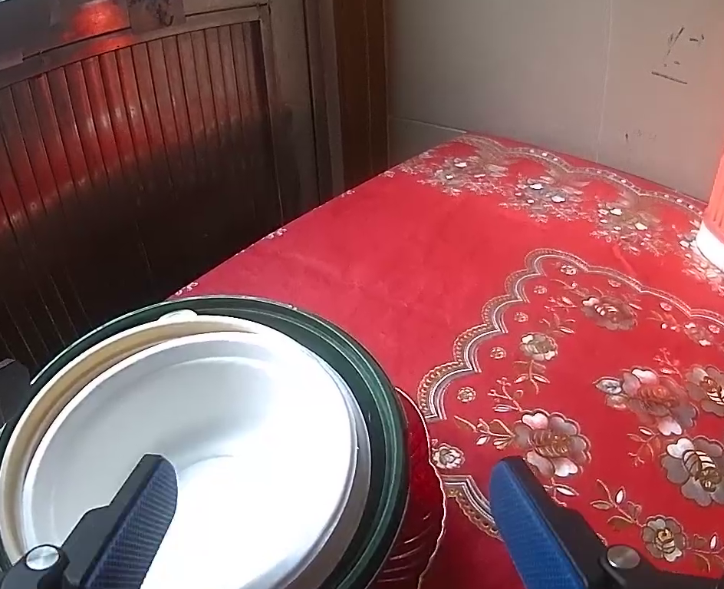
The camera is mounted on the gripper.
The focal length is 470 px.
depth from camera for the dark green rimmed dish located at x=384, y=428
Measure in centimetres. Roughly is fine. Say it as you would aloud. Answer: sixteen centimetres
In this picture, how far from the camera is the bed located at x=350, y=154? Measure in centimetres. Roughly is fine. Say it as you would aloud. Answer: not in view
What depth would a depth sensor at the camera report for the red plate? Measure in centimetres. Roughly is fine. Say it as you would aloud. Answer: fifteen centimetres
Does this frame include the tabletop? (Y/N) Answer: Y
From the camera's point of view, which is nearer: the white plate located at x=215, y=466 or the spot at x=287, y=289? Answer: the white plate located at x=215, y=466
